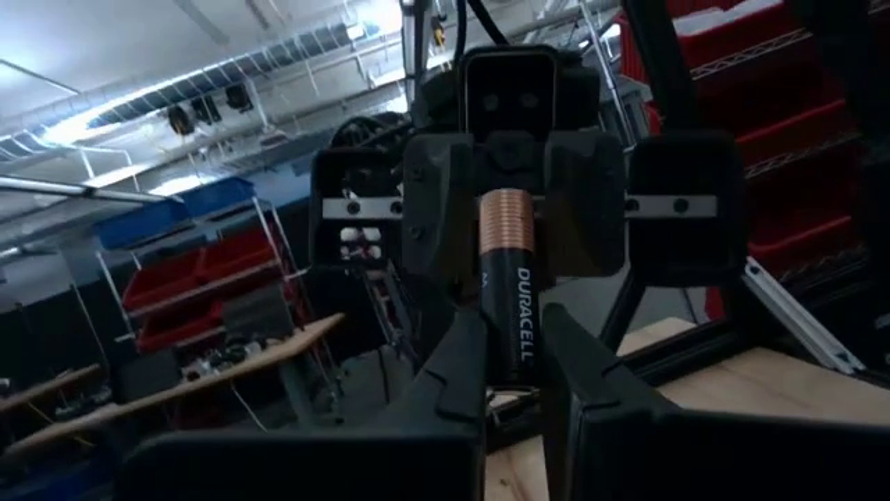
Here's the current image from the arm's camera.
- With a gradient filter shading the lower part of the frame, which of the copper-topped battery near (x=505, y=203) or the duracell battery near (x=508, y=292) receives heavier shading?
= the duracell battery
- Picture a shutter sliding down over the image from the top. Which gets covered first: the duracell battery near (x=508, y=292) or the copper-topped battery near (x=505, y=203)?
= the copper-topped battery
